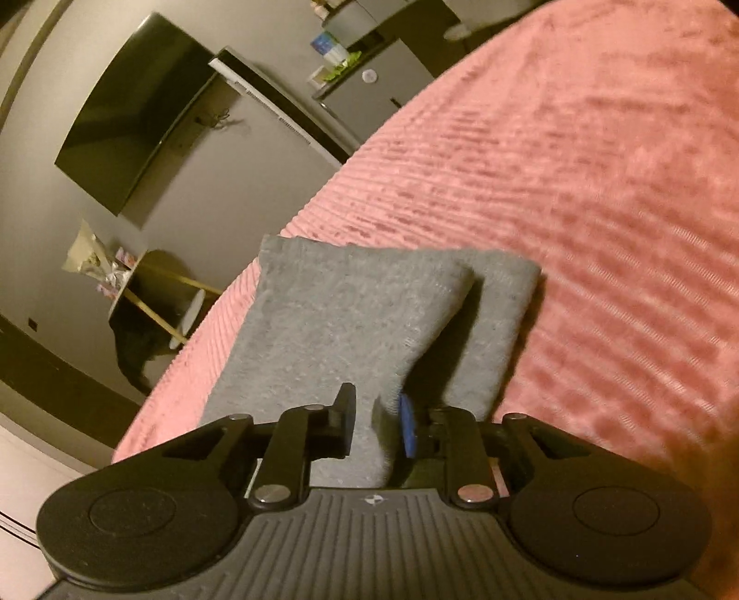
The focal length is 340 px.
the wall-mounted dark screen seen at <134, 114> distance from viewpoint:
112.9 cm
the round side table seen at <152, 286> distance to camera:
165.8 cm
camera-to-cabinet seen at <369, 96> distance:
109.7 cm
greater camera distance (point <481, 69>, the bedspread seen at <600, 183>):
point <481, 69>
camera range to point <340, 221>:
34.2 cm
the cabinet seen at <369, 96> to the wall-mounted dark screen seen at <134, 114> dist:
117.3 cm
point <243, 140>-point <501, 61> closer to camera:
point <501, 61>
